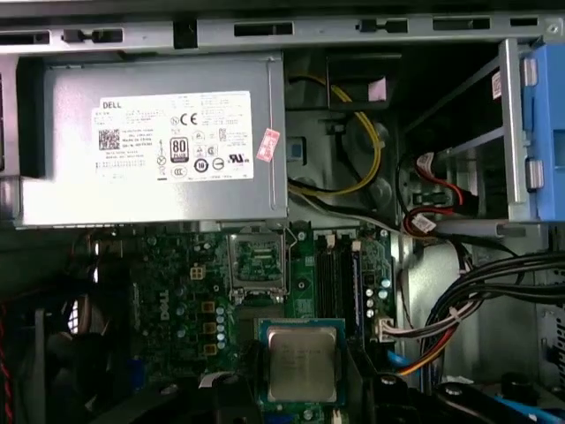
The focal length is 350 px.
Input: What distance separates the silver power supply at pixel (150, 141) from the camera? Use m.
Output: Roughly 0.168 m from the viewpoint.
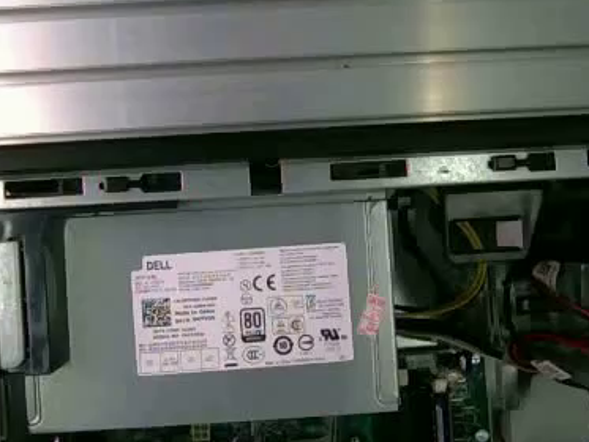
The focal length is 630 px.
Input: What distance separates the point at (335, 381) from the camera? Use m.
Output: Roughly 0.226 m from the viewpoint.
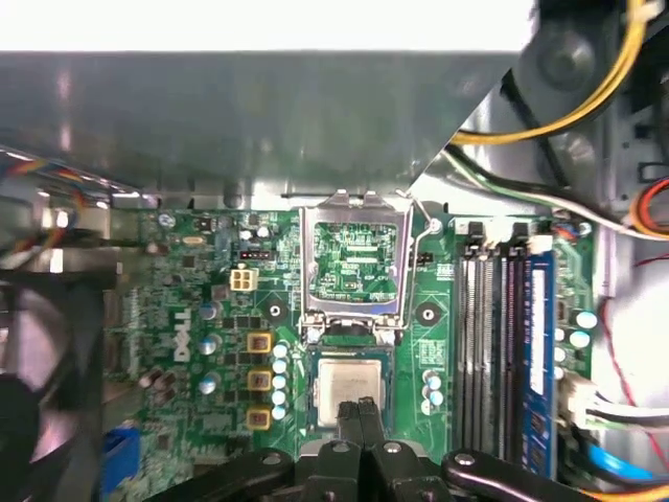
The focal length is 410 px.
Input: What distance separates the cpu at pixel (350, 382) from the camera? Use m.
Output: Roughly 0.198 m from the viewpoint.
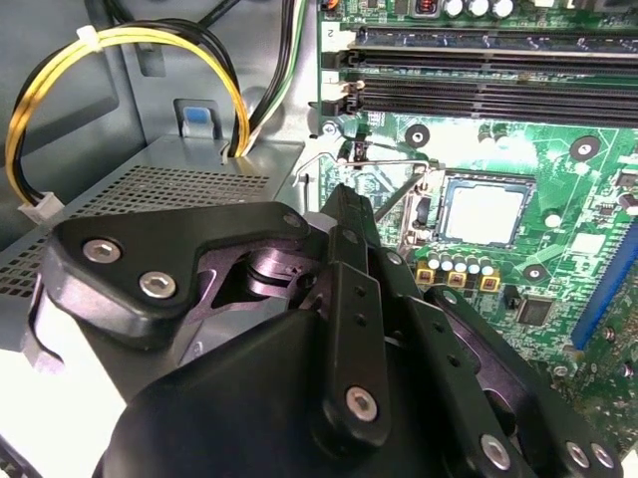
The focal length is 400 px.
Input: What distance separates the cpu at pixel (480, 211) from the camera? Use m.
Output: Roughly 0.200 m from the viewpoint.
